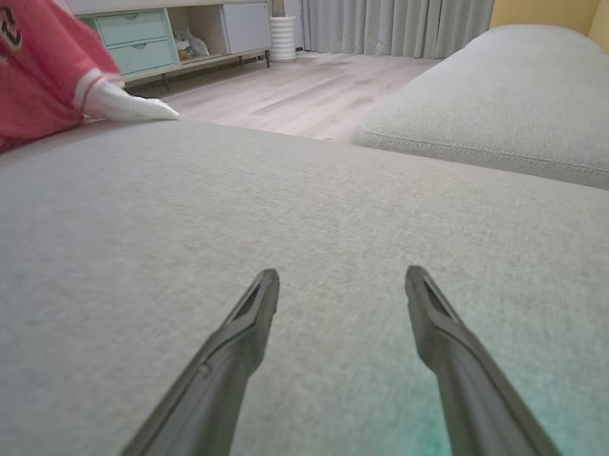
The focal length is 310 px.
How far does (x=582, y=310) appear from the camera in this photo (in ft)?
0.39

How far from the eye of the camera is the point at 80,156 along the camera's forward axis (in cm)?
32.8

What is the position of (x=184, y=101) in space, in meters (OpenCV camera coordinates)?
(-0.747, -0.793, 2.117)

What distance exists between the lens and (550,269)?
0.14 m

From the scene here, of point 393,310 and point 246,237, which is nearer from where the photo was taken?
point 393,310

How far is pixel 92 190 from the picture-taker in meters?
0.25

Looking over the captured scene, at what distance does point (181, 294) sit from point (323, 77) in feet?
8.85

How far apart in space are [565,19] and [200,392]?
2.78 m

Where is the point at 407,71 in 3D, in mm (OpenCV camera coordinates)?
(849, -1286, 2597)

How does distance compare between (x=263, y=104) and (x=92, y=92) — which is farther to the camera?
(x=263, y=104)

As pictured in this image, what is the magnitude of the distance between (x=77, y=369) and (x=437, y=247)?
0.552 feet

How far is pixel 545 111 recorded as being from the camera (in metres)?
0.42

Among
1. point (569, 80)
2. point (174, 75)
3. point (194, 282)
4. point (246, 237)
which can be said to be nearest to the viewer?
point (194, 282)

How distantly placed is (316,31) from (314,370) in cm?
420.6

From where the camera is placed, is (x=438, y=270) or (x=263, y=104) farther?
(x=263, y=104)

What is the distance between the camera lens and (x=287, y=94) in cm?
215.2

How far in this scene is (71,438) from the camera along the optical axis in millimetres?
104

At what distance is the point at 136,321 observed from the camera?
14.0 centimetres

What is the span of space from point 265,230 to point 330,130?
56.02 inches

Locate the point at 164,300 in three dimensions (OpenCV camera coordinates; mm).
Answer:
(-64, 33, 148)

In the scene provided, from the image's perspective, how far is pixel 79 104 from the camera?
0.40 metres

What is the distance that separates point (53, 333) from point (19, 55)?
1.246 ft

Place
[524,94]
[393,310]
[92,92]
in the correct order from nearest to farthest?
[393,310] < [92,92] < [524,94]
